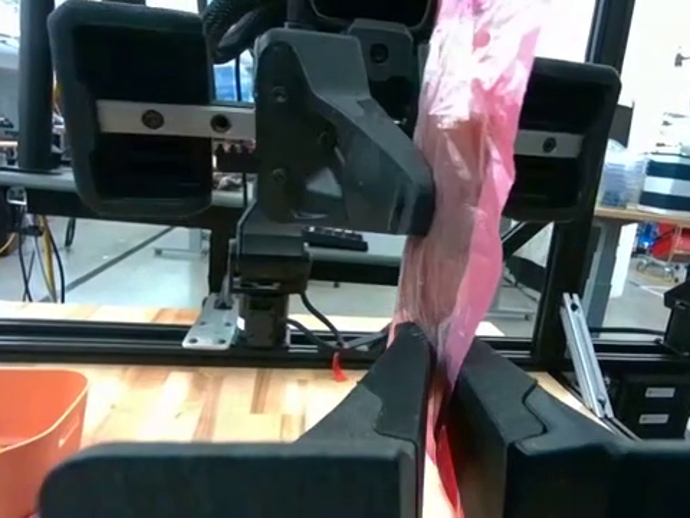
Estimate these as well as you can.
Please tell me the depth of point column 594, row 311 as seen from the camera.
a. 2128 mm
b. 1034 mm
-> a
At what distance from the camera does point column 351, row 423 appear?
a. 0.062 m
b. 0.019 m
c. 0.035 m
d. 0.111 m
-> a
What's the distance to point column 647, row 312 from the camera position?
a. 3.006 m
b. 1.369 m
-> a
